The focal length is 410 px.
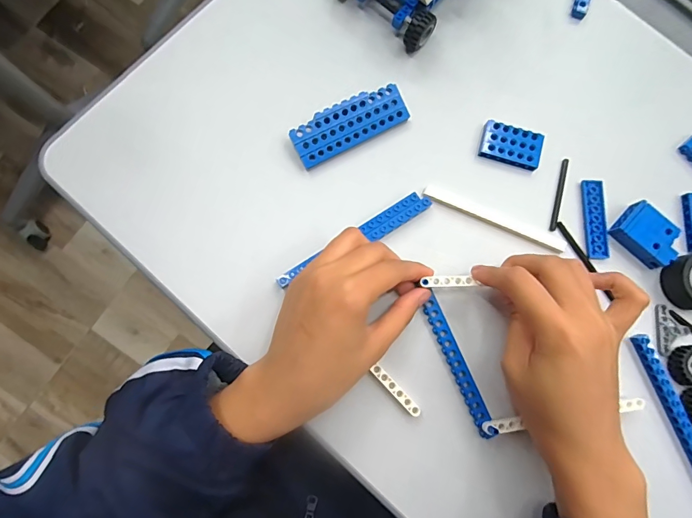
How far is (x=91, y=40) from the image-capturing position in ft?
3.311

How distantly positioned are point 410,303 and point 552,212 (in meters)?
0.143

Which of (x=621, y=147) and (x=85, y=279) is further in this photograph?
(x=85, y=279)

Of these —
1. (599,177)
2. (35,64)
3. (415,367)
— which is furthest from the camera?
(35,64)

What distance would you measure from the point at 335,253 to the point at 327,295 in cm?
3.9

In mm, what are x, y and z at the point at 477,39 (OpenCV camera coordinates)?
(115, -192, 355)

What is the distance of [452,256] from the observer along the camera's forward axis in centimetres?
31.6

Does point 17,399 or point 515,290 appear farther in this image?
point 17,399

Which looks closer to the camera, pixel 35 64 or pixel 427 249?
pixel 427 249

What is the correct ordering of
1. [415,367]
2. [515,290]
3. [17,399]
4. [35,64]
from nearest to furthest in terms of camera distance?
[515,290] < [415,367] < [17,399] < [35,64]

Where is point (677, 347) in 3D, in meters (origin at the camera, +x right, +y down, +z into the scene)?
(0.250, 0.067, 0.307)

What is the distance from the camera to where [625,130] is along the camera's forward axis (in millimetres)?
338

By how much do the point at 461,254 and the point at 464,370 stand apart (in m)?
0.088

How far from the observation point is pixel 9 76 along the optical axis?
2.182 feet

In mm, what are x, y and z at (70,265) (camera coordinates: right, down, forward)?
(-608, 14, 898)

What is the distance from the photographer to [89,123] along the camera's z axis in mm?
328

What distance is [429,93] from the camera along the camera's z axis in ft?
1.123

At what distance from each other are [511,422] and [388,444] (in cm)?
8.8

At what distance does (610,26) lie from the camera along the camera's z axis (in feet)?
1.178

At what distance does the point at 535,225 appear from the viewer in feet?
1.061

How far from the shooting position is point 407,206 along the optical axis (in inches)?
12.35

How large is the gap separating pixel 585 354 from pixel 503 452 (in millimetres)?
115

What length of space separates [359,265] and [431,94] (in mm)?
175
